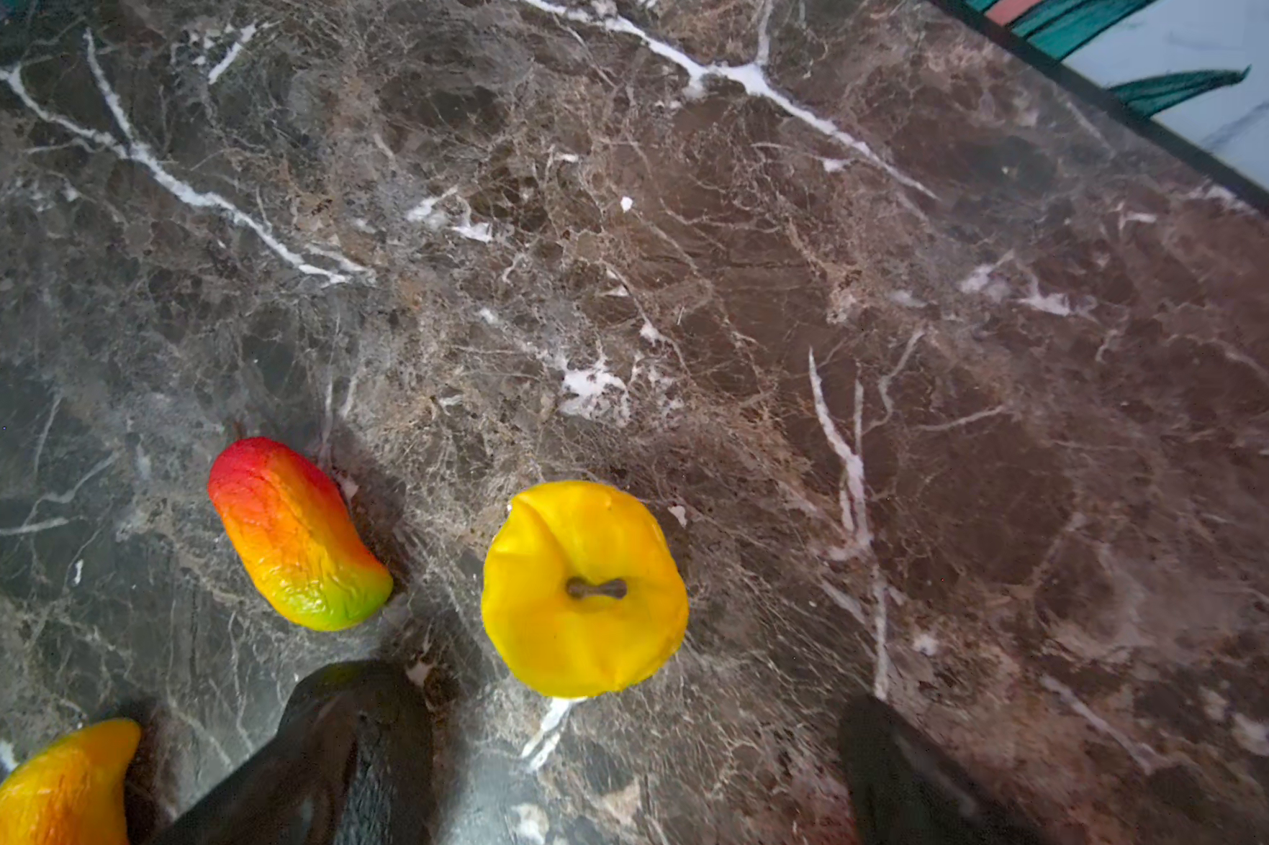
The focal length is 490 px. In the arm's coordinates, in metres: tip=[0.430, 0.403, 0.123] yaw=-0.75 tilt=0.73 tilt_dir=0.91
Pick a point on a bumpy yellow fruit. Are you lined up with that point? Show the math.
Bumpy yellow fruit: pixel (583, 600)
Where the gripper would land, going straight down: (600, 682)
Offset right in the image ≈ -0.004 m
Offset up in the image ≈ 0.019 m
Image right, in the arm's axes = (cos(yaw), sin(yaw)) = (cos(-0.75), sin(-0.75)) = (0.732, -0.682)
Image up, in the arm's axes = (-sin(yaw), cos(yaw)) = (0.682, 0.732)
Move = offset right × image right + offset up × image up = -0.004 × (0.732, -0.682) + 0.019 × (0.682, 0.732) = (0.010, 0.017) m
Target = tip + move = (0.430, 0.403) + (0.010, 0.017) = (0.440, 0.420) m
Distance to move = √(0.010² + 0.017²) = 0.01972 m
Lined up (within 0.02 m)? 0.01972 < 0.02, so yes
